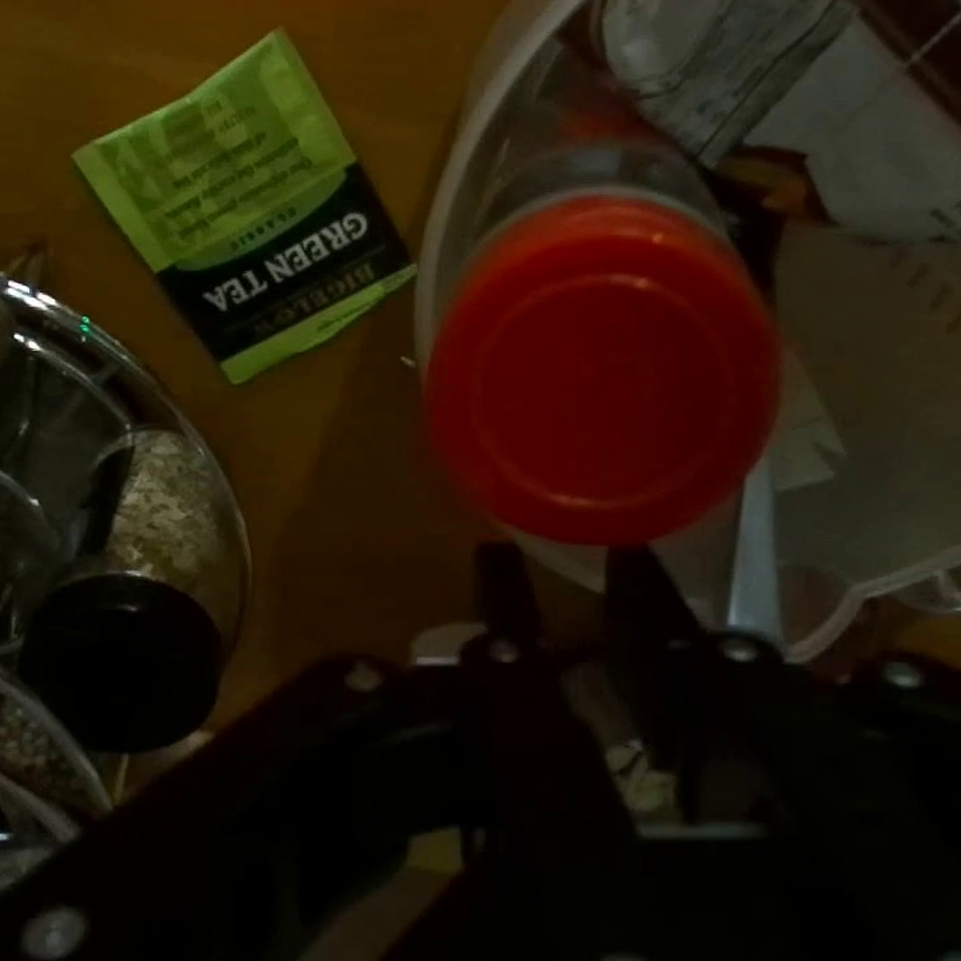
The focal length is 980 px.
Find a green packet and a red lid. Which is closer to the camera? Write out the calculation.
Green packet: pixel (228, 182), depth ≈ 26.6 cm
Red lid: pixel (602, 369), depth ≈ 14.2 cm
Compare the depths: 14.2 < 26.6
Answer: red lid
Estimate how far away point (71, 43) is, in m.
0.251
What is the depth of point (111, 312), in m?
0.289
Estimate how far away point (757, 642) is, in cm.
12.9
